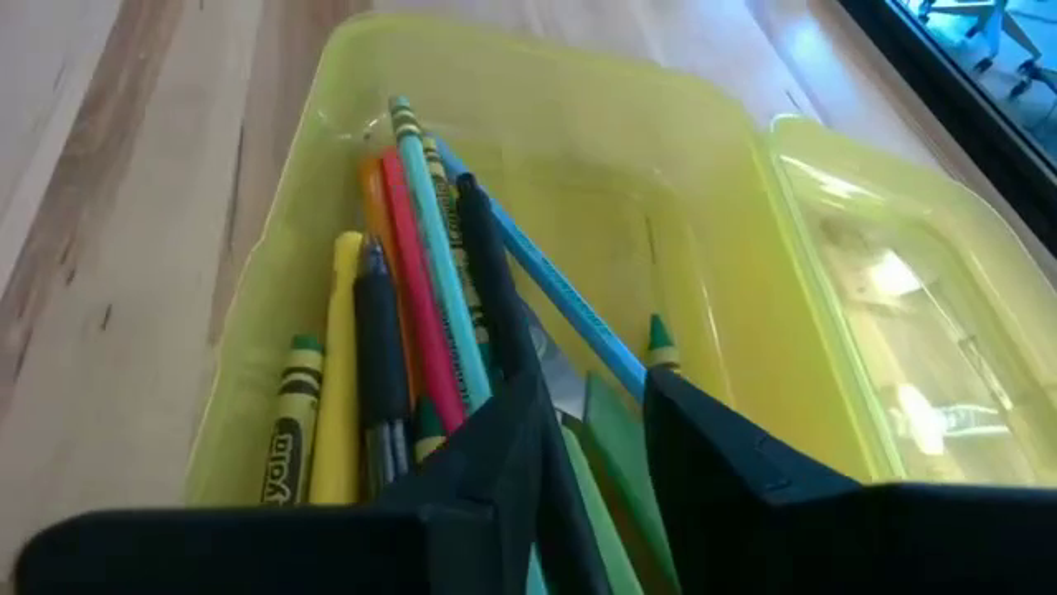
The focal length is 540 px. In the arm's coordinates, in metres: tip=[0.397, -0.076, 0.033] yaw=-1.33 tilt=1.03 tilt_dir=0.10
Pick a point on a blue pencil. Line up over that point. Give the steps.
Blue pencil: at (618, 357)
Going straight down, the gripper lands at: (561, 434)
Offset right in the picture ≈ 0.014 m
Offset up in the picture ≈ 0.021 m
Picture right, in the arm's axes = (cos(yaw), sin(yaw)) = (cos(-1.33), sin(-1.33)) = (0.238, -0.971)
Picture up, in the arm's axes = (-sin(yaw), cos(yaw)) = (0.971, 0.238)
Move = offset right * picture right + offset up * picture up = 0.014 * (0.238, -0.971) + 0.021 * (0.971, 0.238) = (0.024, -0.009) m
Target = tip + move = (0.397, -0.076) + (0.024, -0.009) = (0.421, -0.085) m
Length of the move = sqrt(0.024^2 + (-0.009)^2) = 0.026 m
Lined up to begin with (within 0.02 m)? 0.026 >= 0.02, so no
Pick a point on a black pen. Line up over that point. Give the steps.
Black pen: at (380, 347)
Going straight down, the gripper lands at: (561, 434)
Offset right in the picture ≈ -0.044 m
Offset up in the picture ≈ 0.017 m
Picture right, in the arm's axes = (cos(yaw), sin(yaw)) = (cos(-1.33), sin(-1.33)) = (0.238, -0.971)
Picture up, in the arm's axes = (-sin(yaw), cos(yaw)) = (0.971, 0.238)
Move = offset right * picture right + offset up * picture up = -0.044 * (0.238, -0.971) + 0.017 * (0.971, 0.238) = (0.006, 0.047) m
Target = tip + move = (0.397, -0.076) + (0.006, 0.047) = (0.403, -0.029) m
Length of the move = sqrt(0.006^2 + 0.047^2) = 0.047 m
Lined up to begin with (within 0.02 m)? 0.047 >= 0.02, so no
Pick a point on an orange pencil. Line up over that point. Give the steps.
Orange pencil: at (375, 212)
Going straight down, the gripper lands at: (561, 434)
Offset right in the picture ≈ -0.054 m
Offset up in the picture ≈ 0.065 m
Picture right, in the arm's axes = (cos(yaw), sin(yaw)) = (cos(-1.33), sin(-1.33)) = (0.238, -0.971)
Picture up, in the arm's axes = (-sin(yaw), cos(yaw)) = (0.971, 0.238)
Move = offset right * picture right + offset up * picture up = -0.054 * (0.238, -0.971) + 0.065 * (0.971, 0.238) = (0.050, 0.068) m
Target = tip + move = (0.397, -0.076) + (0.050, 0.068) = (0.447, -0.008) m
Length of the move = sqrt(0.050^2 + 0.068^2) = 0.084 m
Lined up to begin with (within 0.02 m)? 0.084 >= 0.02, so no
